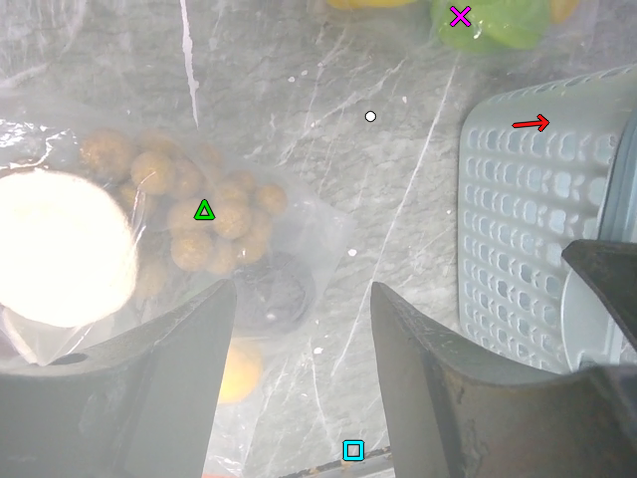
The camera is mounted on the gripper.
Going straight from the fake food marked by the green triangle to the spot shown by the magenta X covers 0.217 m.
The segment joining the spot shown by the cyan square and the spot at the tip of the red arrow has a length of 0.348 m.
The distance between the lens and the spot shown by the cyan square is 0.400 m.
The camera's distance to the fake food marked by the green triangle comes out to 0.209 m.
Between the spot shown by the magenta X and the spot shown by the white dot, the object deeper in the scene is the spot shown by the white dot.
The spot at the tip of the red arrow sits 0.232 m from the camera.
